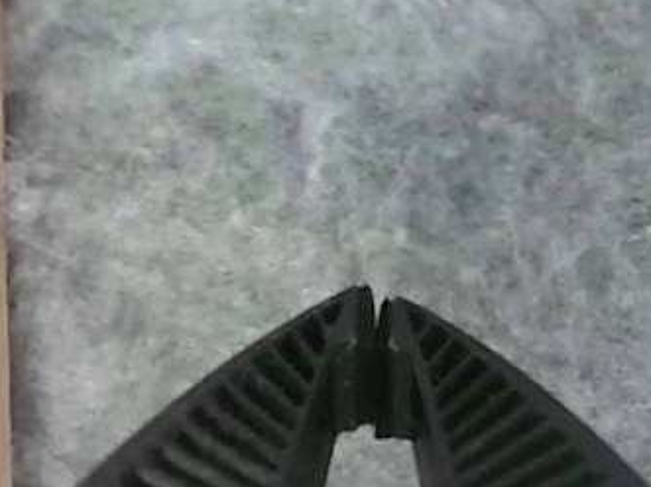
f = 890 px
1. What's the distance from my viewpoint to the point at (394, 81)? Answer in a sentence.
In camera coordinates, the point at (394, 81) has a depth of 13.5 centimeters.
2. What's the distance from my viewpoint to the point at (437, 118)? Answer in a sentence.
In camera coordinates, the point at (437, 118) has a depth of 13.6 centimeters.
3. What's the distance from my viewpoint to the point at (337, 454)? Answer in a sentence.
In camera coordinates, the point at (337, 454) has a depth of 14.6 centimeters.
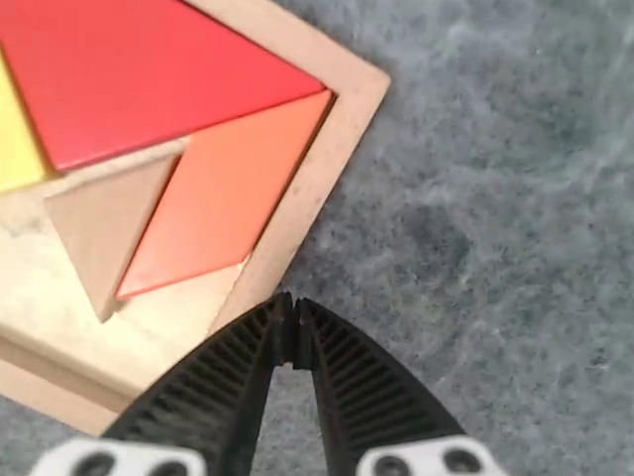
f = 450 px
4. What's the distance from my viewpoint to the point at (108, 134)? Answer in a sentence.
In camera coordinates, the point at (108, 134) has a depth of 11.0 centimeters.
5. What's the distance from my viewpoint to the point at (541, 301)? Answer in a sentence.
In camera coordinates, the point at (541, 301) has a depth of 13.1 centimeters.
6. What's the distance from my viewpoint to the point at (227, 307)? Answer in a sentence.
In camera coordinates, the point at (227, 307) has a depth of 11.9 centimeters.
